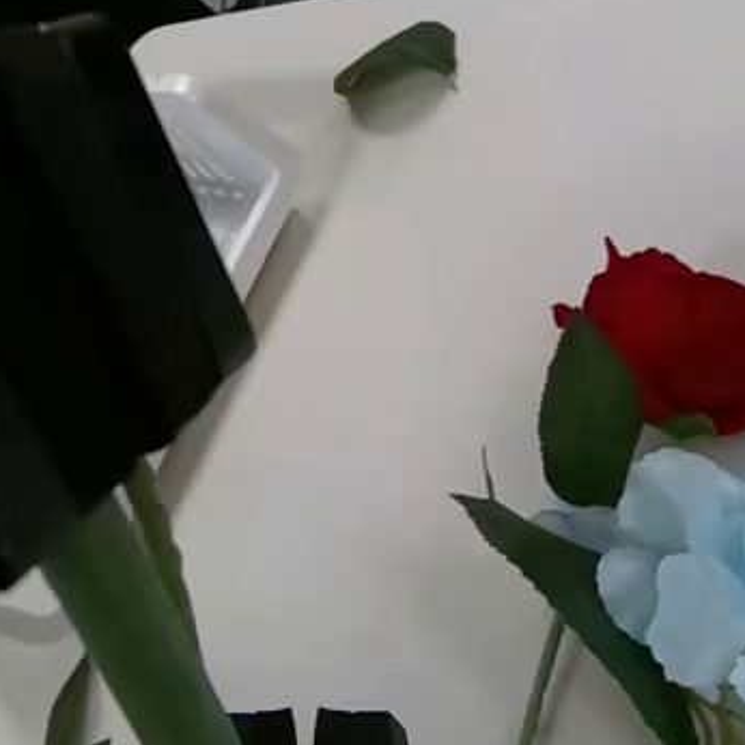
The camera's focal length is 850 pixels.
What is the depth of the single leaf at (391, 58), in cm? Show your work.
True span ≈ 7.5 cm
Endpoints: (345, 67), (455, 46)
Span in the image = √((455 − 345)² + (67 − 46)²) = 112 px
Depth = focal length × true span ÷ span in the image = 850 × 7.5 ÷ 112 = 56.9 cm
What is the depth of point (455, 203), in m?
0.499
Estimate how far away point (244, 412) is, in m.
0.549
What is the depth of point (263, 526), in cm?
49.1
